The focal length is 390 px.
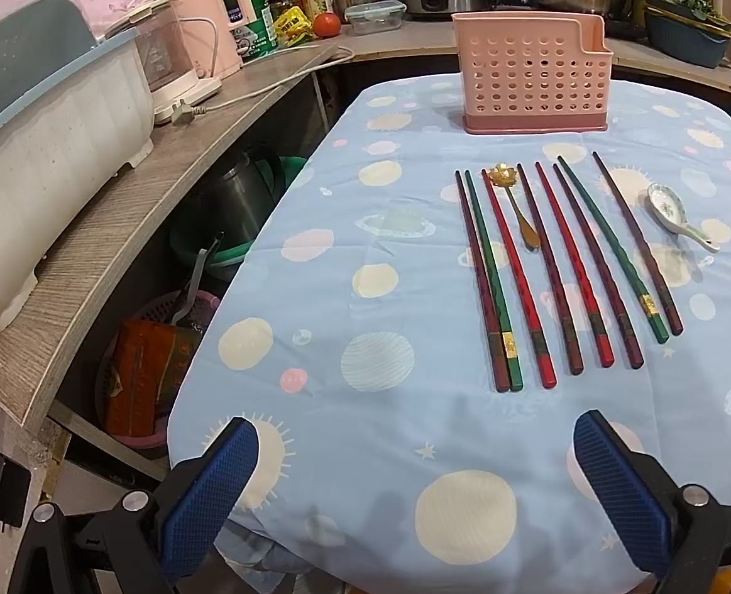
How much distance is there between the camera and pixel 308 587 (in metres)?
0.687

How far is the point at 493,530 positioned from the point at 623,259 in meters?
0.220

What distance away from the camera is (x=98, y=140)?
348 millimetres

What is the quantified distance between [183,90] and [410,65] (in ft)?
1.457

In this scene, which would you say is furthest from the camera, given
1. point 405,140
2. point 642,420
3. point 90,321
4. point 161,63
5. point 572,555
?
point 161,63

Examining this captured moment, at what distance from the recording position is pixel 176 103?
0.529 metres

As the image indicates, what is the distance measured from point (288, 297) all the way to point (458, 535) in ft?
0.703

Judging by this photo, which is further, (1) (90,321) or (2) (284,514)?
(1) (90,321)

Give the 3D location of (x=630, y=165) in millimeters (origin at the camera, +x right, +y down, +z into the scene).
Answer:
(280, -146, 327)

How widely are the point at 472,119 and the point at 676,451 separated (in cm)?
40.6

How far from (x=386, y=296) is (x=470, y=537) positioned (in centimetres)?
17.5

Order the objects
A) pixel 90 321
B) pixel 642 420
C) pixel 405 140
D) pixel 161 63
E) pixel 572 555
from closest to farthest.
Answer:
1. pixel 572 555
2. pixel 642 420
3. pixel 90 321
4. pixel 405 140
5. pixel 161 63

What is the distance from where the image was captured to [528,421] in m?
0.197

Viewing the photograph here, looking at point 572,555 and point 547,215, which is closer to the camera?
point 572,555

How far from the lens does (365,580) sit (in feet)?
0.578

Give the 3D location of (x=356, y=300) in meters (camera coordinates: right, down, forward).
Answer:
(-0.007, 0.002, 0.288)

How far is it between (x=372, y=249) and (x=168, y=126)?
46.0 cm

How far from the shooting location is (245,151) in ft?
2.247

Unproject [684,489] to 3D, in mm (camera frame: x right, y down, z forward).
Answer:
(68, 43, 54)

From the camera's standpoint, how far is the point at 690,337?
19.5 cm

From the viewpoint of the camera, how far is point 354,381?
0.243 m

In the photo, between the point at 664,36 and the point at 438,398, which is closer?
the point at 438,398

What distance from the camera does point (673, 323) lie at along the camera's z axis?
0.203 m
